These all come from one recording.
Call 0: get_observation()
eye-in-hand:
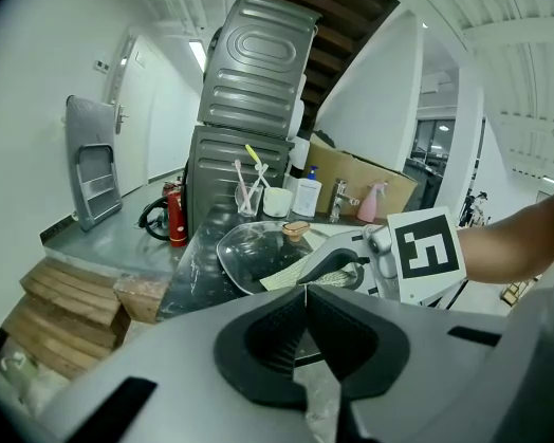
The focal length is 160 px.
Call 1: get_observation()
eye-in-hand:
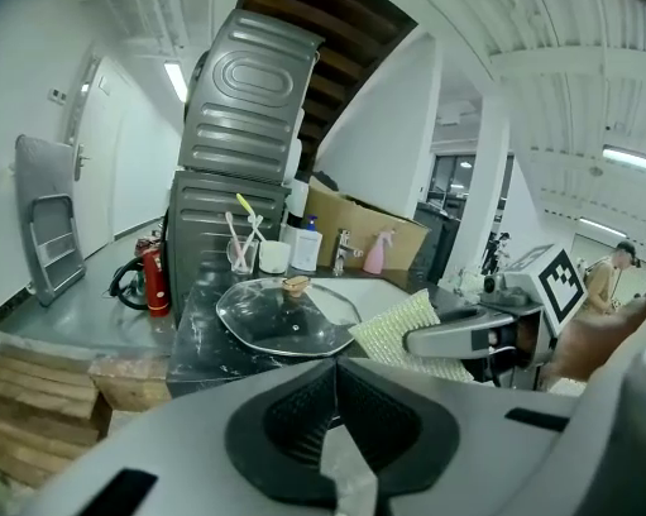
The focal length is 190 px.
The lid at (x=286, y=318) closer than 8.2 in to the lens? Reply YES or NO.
NO.
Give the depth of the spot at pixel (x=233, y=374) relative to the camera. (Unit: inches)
~8.5 in.
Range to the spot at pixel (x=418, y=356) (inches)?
~6.2 in.
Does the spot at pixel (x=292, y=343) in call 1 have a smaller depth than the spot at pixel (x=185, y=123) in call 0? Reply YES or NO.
YES.
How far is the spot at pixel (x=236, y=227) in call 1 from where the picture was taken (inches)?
~33.5 in.
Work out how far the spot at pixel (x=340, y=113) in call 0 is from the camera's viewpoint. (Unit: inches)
~64.4 in.
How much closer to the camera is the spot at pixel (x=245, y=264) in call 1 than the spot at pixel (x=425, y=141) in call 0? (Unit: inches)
126.1 in.
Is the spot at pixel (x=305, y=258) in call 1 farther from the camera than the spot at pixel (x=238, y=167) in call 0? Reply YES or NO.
YES.
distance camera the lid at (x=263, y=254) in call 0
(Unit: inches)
~13.4 in.
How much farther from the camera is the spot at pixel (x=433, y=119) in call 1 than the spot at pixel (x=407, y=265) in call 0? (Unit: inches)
38.2 in.
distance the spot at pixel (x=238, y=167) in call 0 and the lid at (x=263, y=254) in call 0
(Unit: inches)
~12.8 in.
